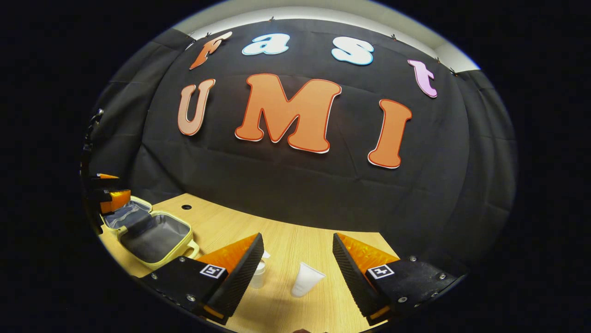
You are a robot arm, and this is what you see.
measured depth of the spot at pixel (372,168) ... 51 cm.
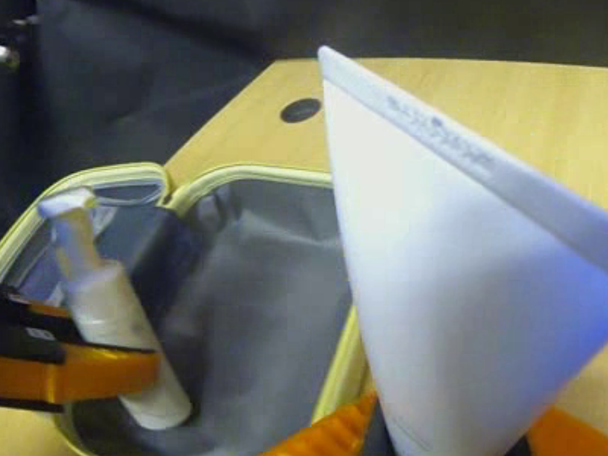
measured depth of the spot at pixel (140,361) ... 30 cm.
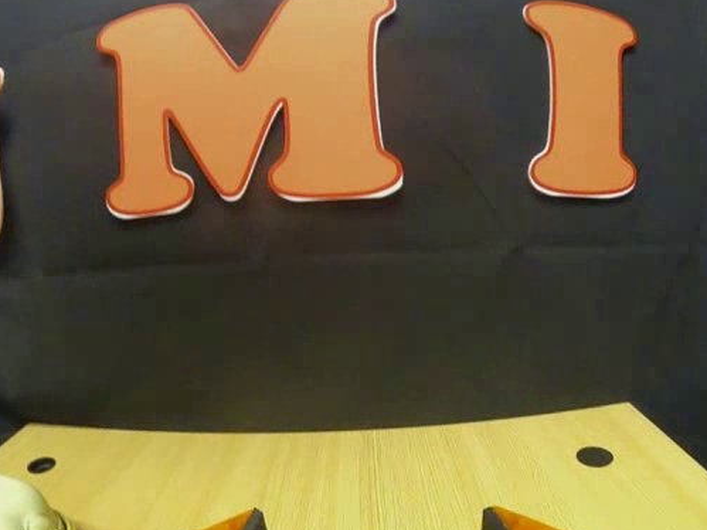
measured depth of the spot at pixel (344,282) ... 55 cm.
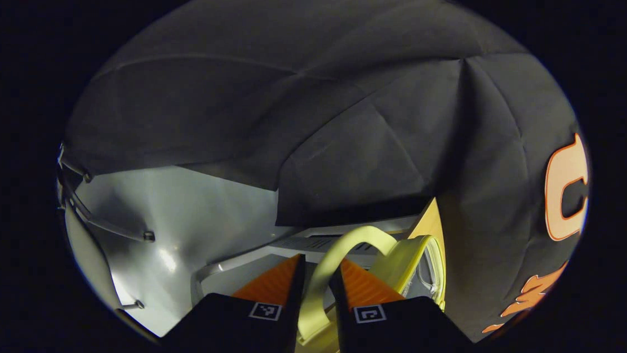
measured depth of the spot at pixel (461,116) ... 36 cm.
